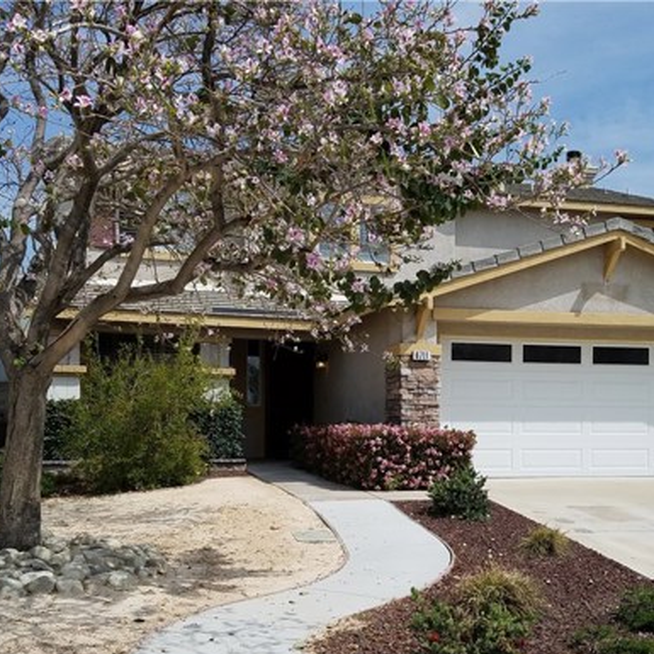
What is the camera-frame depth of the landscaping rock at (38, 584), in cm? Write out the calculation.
Edge pixels: (23, 583), (56, 582)
Physical span across the view ≈ 26.5 cm
Span in the image = √((56 − 23)² + (583 − 582)²) = 33 px
Focal length ≈ 900 px
Distance from the camera = focal length × physical span / span in the image = 900 × 26.5 / 33 = 722.7 cm
